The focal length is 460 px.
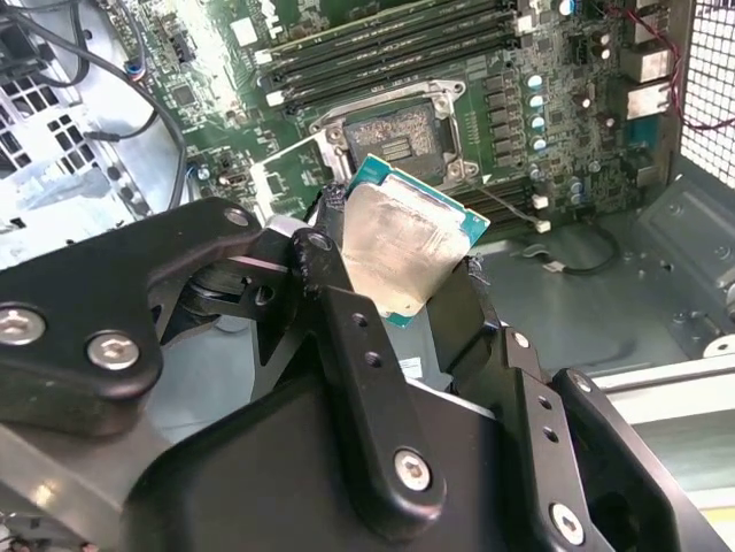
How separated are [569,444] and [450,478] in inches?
1.10

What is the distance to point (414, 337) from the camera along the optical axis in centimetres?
29.4

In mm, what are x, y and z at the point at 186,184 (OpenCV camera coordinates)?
(-133, -67, 340)

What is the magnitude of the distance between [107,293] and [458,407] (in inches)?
2.56

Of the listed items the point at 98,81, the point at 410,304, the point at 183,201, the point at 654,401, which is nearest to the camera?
the point at 410,304

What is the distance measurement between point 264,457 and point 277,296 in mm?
52

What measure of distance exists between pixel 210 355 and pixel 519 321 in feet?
0.73

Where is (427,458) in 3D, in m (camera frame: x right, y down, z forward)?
(0.009, 0.026, 0.065)

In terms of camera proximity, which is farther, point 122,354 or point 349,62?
point 349,62

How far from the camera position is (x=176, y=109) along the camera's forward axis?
295 mm

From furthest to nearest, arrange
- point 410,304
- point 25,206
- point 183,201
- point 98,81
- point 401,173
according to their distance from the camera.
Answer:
point 183,201
point 98,81
point 25,206
point 410,304
point 401,173

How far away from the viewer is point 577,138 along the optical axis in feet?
0.98

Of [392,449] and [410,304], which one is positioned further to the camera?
[410,304]

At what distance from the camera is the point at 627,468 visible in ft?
0.30

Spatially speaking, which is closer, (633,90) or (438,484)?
(438,484)

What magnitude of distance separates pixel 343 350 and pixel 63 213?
0.24 metres

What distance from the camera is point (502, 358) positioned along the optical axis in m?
0.11

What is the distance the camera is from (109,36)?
0.28m

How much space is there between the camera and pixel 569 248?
12.58 inches

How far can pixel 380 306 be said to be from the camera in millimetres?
161

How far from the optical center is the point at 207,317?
0.10 meters

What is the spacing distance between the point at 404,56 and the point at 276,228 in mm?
199

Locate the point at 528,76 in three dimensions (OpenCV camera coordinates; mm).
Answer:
(99, -120, 275)
